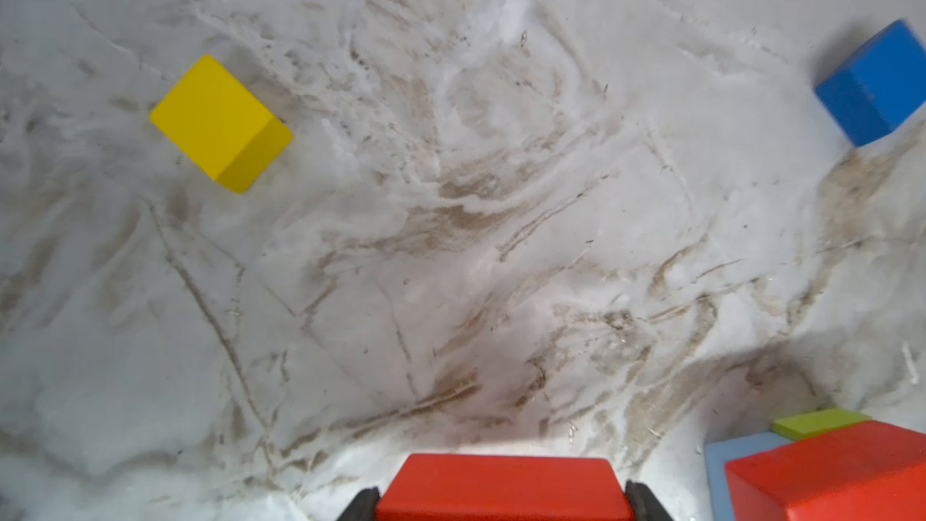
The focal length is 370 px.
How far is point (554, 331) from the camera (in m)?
0.149
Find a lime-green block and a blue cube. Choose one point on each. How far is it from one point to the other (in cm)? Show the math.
Lime-green block: at (796, 428), depth ≈ 14.4 cm
Blue cube: at (888, 77), depth ≈ 14.2 cm
Difference in the image plane ≈ 12.9 cm
Depth difference = 14.4 − 14.2 = 0.2 cm
Distance = √(difference in the image plane² + depth difference²) = √(12.9² + 0.2²) = 12.9 cm
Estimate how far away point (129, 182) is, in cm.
14.1
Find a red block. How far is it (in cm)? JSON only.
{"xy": [859, 506], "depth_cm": 10.7}
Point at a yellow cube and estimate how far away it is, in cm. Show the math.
Pixel: (209, 116)
Edge pixels: (190, 158), (251, 94)
Size in the image = √((251 − 190)² + (158 − 94)²) = 88 px
Real size ≈ 2.9 cm
Depth = focal length × real size / size in the image = 370 × 2.9 / 88 = 12.2 cm
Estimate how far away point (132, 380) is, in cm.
14.0
